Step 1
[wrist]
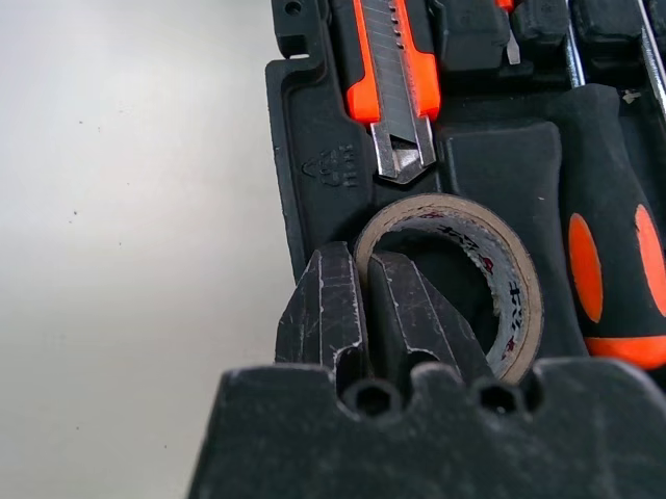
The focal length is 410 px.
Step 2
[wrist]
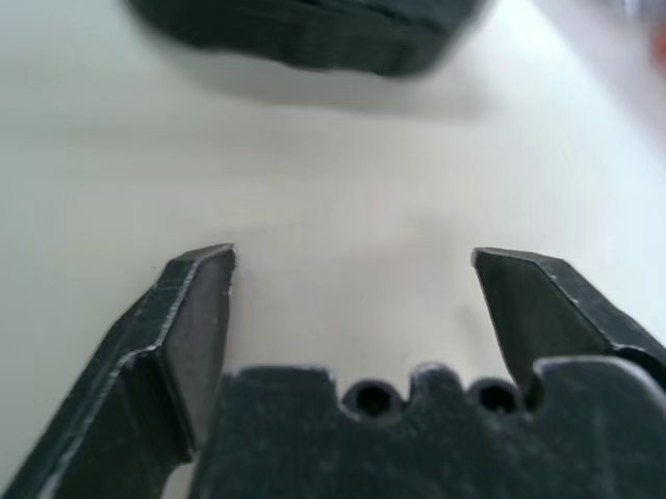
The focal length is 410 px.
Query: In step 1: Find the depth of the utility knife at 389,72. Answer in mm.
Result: 127
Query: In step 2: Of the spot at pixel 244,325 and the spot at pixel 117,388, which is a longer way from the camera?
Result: spot at pixel 244,325
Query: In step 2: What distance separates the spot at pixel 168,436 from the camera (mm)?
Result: 65
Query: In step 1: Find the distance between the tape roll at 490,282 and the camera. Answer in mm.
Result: 120
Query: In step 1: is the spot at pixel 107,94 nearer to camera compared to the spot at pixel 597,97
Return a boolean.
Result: False
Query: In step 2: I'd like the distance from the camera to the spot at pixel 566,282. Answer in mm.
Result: 71
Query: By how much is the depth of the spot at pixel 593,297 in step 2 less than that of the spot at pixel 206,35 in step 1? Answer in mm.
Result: 80
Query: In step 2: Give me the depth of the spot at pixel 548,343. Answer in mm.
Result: 73
